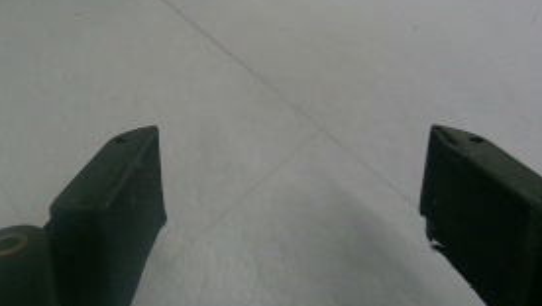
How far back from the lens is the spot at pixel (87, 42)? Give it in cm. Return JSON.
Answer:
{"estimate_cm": 17.0}
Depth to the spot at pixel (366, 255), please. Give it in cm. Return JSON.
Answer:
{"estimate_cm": 12.8}
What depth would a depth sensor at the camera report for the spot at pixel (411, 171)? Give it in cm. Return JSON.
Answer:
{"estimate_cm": 14.0}
